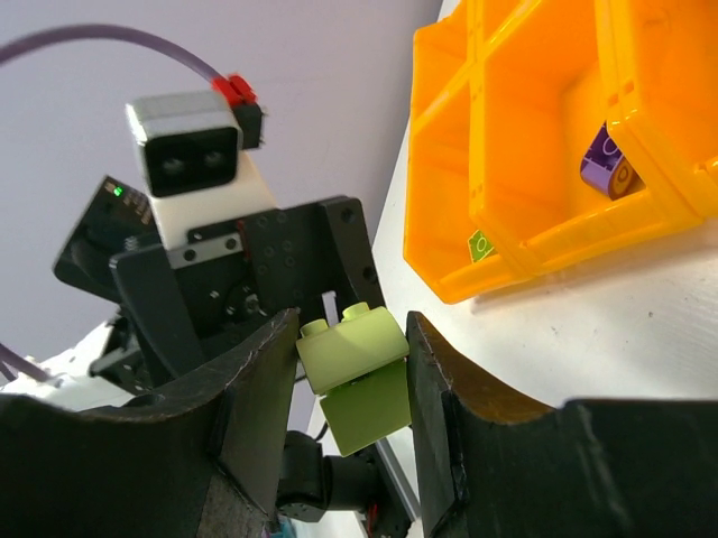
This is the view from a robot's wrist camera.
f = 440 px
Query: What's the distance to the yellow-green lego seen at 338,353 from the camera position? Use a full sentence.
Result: The yellow-green lego seen at 338,353 is at a depth of 13.2 centimetres.
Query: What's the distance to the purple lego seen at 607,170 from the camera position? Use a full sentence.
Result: The purple lego seen at 607,170 is at a depth of 28.1 centimetres.
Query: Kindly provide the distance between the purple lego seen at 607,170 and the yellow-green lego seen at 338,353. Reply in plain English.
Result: Straight-line distance, the purple lego seen at 607,170 to the yellow-green lego seen at 338,353: 23.8 centimetres.
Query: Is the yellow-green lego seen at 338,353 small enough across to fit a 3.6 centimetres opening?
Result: yes
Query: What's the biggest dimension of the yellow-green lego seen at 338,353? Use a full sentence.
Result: End to end, the yellow-green lego seen at 338,353 spans about 3.1 centimetres.
